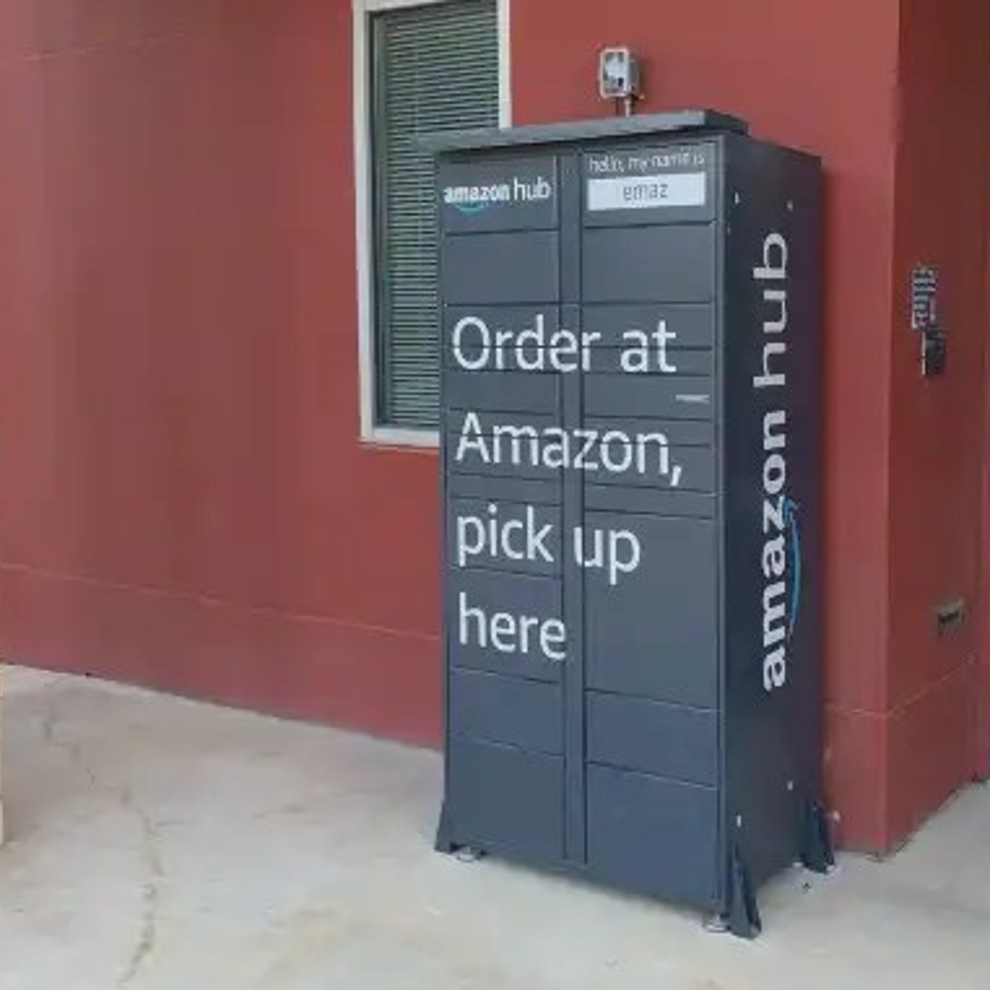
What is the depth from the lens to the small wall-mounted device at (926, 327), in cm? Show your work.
Edge pixels: (920, 264), (934, 376)
Physical size across the view ≈ 29.8 cm
Apparent size = sqrt((934 - 920)^2 + (376 - 264)^2) = 113 px
Focal length ≈ 1500 px
Distance = focal length * physical size / apparent size = 1500 * 29.8 / 113 = 395.6 cm
